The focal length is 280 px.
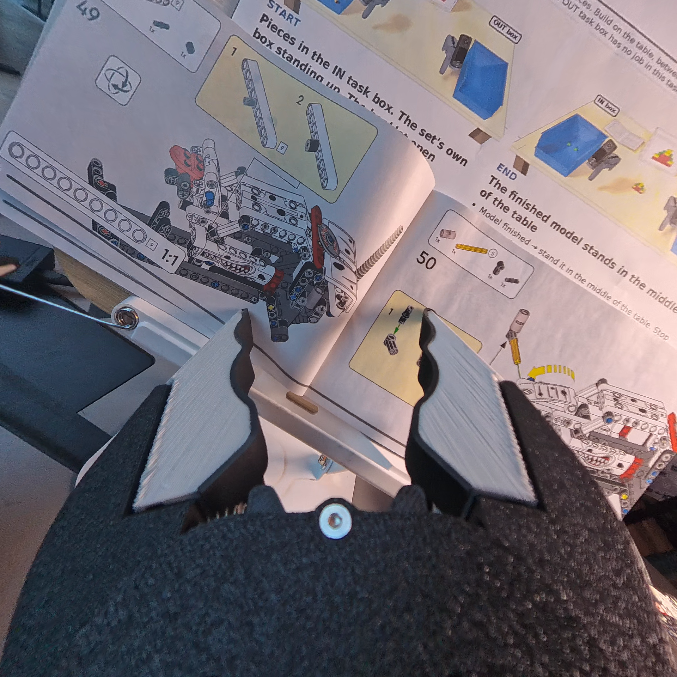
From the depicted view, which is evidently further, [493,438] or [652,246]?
[652,246]

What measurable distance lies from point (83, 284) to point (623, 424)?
0.302 metres

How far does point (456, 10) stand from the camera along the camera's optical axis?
0.131 metres

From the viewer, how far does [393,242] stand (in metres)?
0.138

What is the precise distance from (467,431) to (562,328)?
0.351 ft

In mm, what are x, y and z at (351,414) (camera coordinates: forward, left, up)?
(147, -7, -40)

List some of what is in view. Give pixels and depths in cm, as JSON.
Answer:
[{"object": "open instruction booklet", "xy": [227, 176], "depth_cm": 13.6}, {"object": "white stand", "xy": [322, 421], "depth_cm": 14.5}]

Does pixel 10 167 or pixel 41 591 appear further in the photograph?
pixel 10 167

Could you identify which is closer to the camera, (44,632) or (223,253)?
(44,632)

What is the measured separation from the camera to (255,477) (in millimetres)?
73

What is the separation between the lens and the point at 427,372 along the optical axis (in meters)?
0.103

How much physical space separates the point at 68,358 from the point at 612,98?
43.0 centimetres

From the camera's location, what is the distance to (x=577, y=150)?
137 mm

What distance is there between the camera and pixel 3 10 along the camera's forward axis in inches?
115.21

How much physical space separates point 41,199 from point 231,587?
0.195 m

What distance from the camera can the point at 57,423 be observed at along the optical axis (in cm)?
23.0

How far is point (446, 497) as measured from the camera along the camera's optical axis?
0.067 m

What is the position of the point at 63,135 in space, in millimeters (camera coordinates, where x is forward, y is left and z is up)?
(136, 132, 97)
